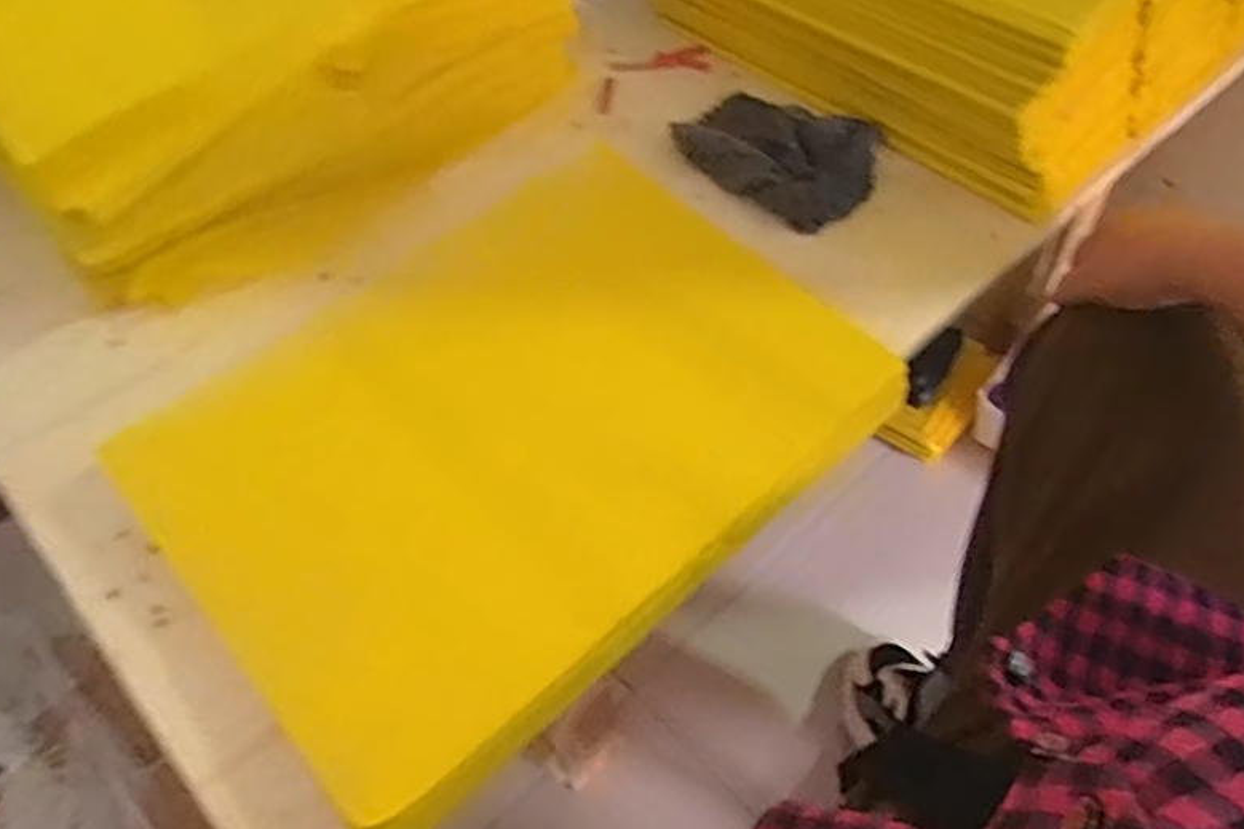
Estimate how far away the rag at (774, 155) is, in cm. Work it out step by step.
Edge pixels: (670, 137), (875, 184)
Real size ≈ 14.9 cm
Size in pixels = √((875 - 670)² + (184 - 137)²) = 210 px
Focal length ≈ 950 px
Distance from the camera = focal length · real size / size in pixels = 950 · 14.9 / 210 = 67.4 cm
